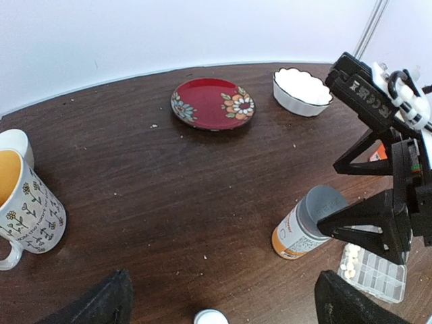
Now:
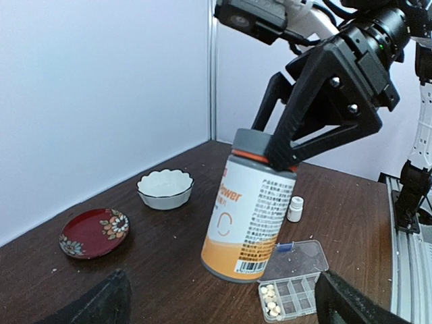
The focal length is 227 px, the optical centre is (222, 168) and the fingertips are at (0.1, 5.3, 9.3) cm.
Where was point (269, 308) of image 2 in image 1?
[347, 267]
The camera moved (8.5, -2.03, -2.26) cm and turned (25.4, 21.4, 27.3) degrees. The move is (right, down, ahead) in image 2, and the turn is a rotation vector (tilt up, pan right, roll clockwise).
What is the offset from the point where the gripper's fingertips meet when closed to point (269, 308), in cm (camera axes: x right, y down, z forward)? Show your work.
Match in image 1: (347, 267)
Lens distortion: too large to triangulate
Depth ≈ 27.8 cm
Right of the camera ≈ 6.7 cm
Down from the camera ≈ 19.9 cm
From the fingertips = (right, down, depth) − fingertips = (6.7, 19.9, 27.8) − (0.1, 5.3, 9.3) = (6.6, 14.6, 18.5) cm
Between the fingers? no
